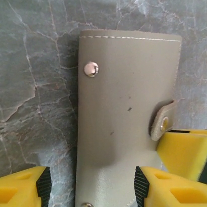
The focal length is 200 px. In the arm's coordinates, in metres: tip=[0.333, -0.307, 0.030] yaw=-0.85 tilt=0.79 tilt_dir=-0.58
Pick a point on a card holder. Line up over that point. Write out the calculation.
Card holder: pixel (127, 111)
Spot straight below the gripper: (79, 167)
Error right in the picture ≈ 0.024 m
Error up in the picture ≈ 0.026 m
Picture right, in the arm's axes = (cos(yaw), sin(yaw)) = (cos(-0.85), sin(-0.85)) = (0.660, -0.751)
Picture up, in the arm's axes = (-sin(yaw), cos(yaw)) = (0.751, 0.660)
Move = error right × picture right + error up × picture up = 0.024 × (0.660, -0.751) + 0.026 × (0.751, 0.660) = (0.035, -0.001) m
Target = tip + move = (0.333, -0.307) + (0.035, -0.001) = (0.368, -0.308) m
Distance to move = √(0.035² + (-0.001)²) = 0.035 m
Already lined up (within 0.02 m)? 0.035 ≥ 0.02, so no
